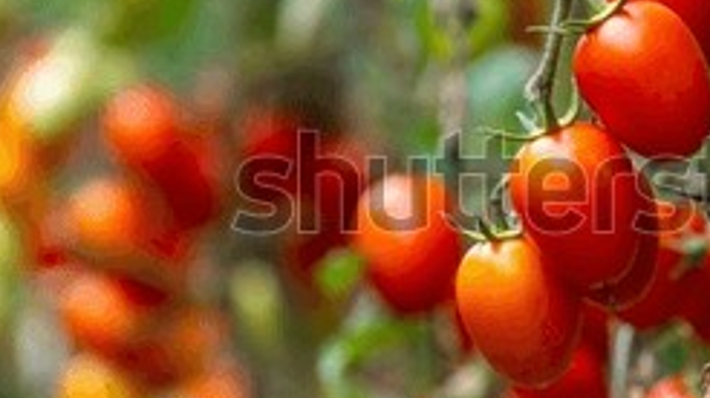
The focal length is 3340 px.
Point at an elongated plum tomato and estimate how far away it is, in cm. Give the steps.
Position in the image: (581, 203)
Endpoints: (555, 131), (607, 284)
Apparent span = √((607 − 555)² + (284 − 131)²) = 162 px
True span ≈ 5.6 cm
Depth = focal length × true span ÷ apparent span = 3340 × 5.6 ÷ 162 = 115.5 cm
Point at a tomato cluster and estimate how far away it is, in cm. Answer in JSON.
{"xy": [607, 188], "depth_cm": 116.6}
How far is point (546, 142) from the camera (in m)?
1.169
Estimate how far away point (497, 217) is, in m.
1.216
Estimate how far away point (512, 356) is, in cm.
120.9
